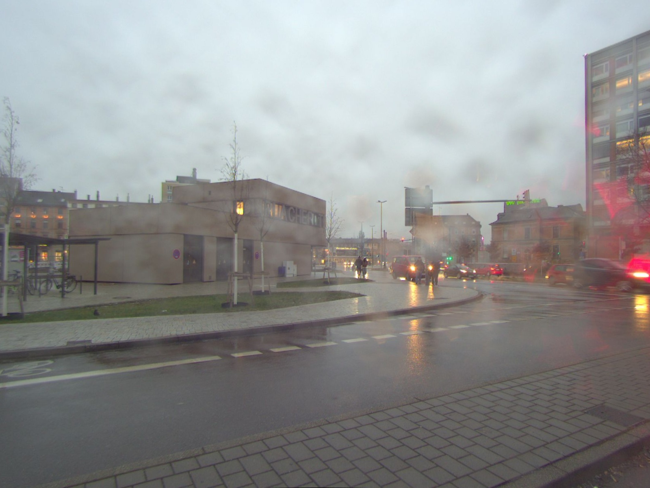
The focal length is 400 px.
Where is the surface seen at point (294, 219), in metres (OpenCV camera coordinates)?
(-2.79, -2.17, 36.84)

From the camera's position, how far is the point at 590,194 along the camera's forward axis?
73288 millimetres

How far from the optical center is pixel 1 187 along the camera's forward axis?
11.0 metres

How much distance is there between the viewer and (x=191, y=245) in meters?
23.4

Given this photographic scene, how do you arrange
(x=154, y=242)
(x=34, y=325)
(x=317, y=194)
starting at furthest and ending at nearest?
(x=317, y=194), (x=154, y=242), (x=34, y=325)

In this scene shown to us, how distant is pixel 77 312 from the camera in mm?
11634

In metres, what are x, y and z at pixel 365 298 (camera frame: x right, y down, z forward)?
(1.42, 1.86, 14.11)

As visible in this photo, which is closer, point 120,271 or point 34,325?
point 34,325

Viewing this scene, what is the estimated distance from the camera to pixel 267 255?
32237 mm

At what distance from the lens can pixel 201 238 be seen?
83.4 feet

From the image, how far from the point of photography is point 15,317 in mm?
10539

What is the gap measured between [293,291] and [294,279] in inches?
360

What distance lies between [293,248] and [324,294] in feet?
67.4

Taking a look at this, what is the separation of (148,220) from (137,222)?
3.27ft

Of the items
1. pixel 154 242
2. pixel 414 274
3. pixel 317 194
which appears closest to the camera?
pixel 154 242

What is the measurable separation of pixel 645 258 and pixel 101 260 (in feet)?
111

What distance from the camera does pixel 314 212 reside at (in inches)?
1641

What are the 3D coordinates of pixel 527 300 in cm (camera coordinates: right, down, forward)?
(2907, 775, 5770)

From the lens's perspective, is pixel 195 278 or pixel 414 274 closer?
pixel 195 278

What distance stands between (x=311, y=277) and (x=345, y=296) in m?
14.2

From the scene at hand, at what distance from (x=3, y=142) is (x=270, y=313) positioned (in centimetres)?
859

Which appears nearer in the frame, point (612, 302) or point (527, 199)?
point (612, 302)

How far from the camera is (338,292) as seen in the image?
17.5 meters
